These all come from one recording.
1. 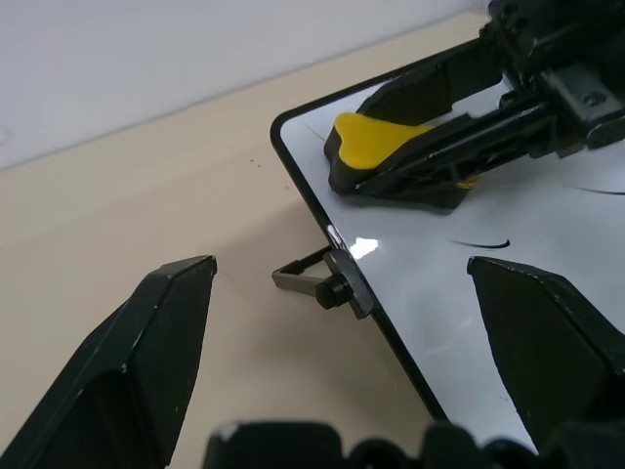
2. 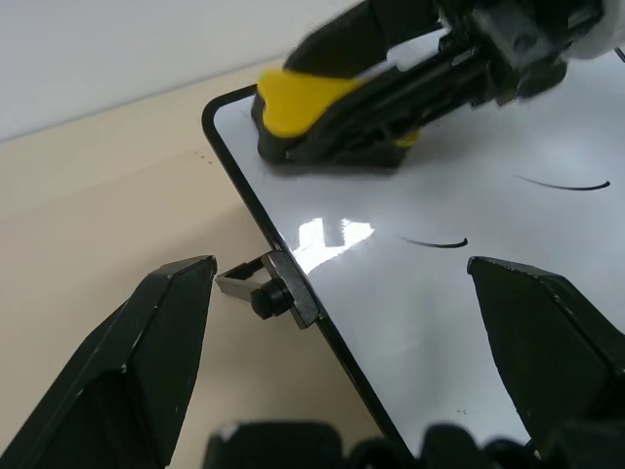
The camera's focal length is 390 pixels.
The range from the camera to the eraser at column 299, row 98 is 153 mm.
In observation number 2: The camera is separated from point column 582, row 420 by 65 mm.
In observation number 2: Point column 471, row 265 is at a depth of 110 mm.
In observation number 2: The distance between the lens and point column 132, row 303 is 71 mm.
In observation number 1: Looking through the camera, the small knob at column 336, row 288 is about 170 mm away.
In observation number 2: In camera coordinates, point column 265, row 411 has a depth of 202 mm.
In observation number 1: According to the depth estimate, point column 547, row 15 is 131 mm from the camera.
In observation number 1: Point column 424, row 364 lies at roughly 170 mm from the camera.
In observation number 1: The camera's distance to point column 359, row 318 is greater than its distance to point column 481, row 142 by 35 mm.
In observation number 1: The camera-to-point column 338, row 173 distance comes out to 162 mm.
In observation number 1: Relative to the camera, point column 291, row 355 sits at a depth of 246 mm.
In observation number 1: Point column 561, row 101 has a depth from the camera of 129 mm.
